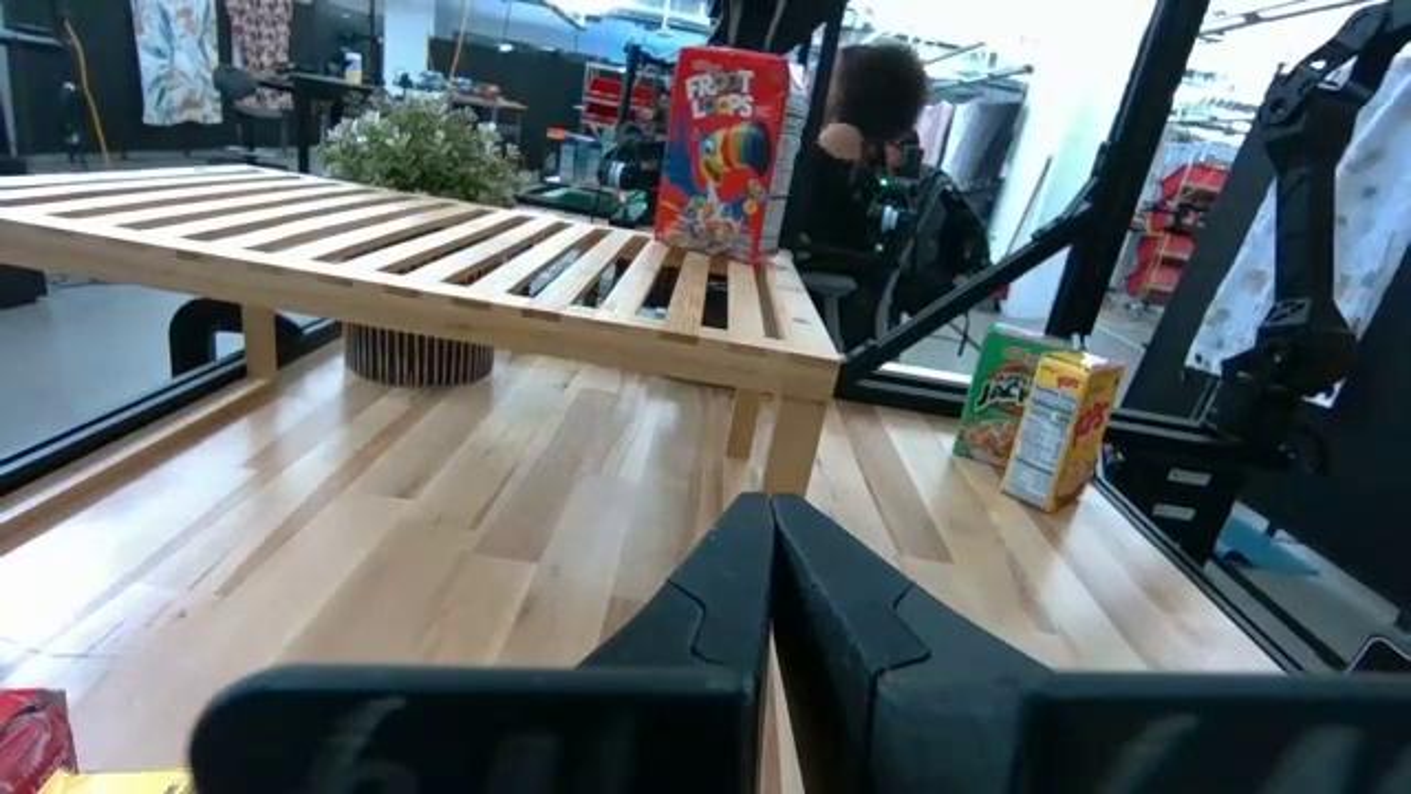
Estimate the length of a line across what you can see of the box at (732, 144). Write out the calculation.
Actual span ≈ 11.4 cm
Endpoints: (716, 252), (746, 52)
Span in the image = √((746 - 716)² + (252 - 52)²) = 202 px
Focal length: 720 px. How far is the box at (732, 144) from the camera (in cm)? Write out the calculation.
Depth = focal length × actual span / span in the image = 720 × 11.4 / 202 = 40.6 cm
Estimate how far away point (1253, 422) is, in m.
0.772
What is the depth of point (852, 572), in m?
0.076
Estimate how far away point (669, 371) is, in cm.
28.1
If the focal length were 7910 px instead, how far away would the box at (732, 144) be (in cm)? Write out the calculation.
Depth = focal length × actual span / span in the image = 7910 × 11.4 / 202 = 446.4 cm
